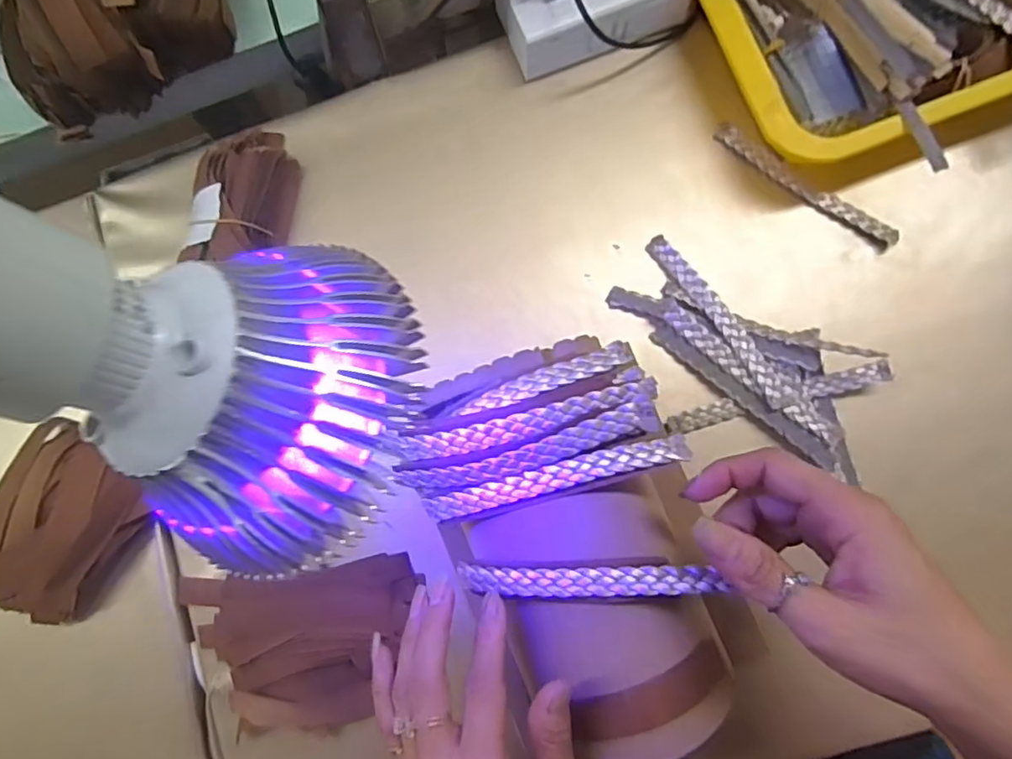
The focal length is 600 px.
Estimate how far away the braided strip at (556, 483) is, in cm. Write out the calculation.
Endpoints: (429, 514), (684, 444)
Physical size ≈ 13.1 cm
Size in the image = √((684 − 429)² + (514 − 444)²) = 264 px
Depth = focal length × physical size ÷ size in the image = 600 × 13.1 ÷ 264 = 29.8 cm
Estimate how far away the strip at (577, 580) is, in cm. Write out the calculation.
Endpoints: (462, 581), (726, 583)
Physical size ≈ 12.5 cm
Size in the image = √((726 − 462)² + (583 − 581)²) = 264 px
Depth = focal length × physical size ÷ size in the image = 600 × 12.5 ÷ 264 = 28.4 cm
